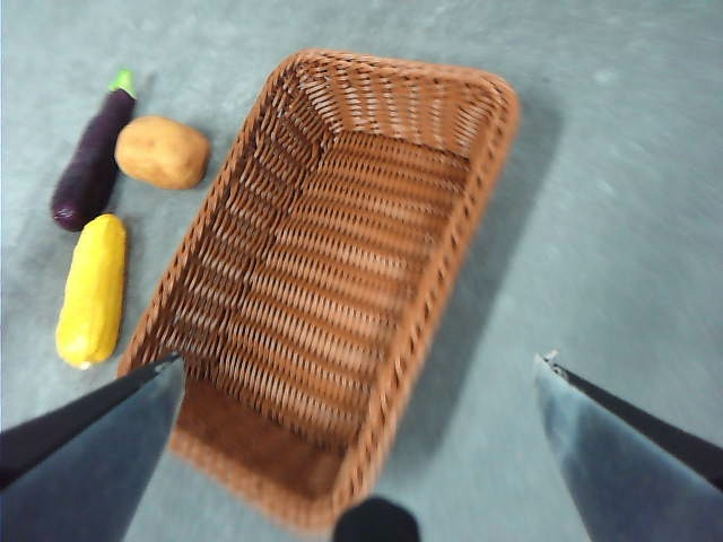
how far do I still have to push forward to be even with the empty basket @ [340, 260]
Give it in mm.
236 mm.
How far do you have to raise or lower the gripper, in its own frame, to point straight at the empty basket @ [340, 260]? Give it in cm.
Down 5.7 cm.
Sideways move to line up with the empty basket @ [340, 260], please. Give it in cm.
Left 2.1 cm.
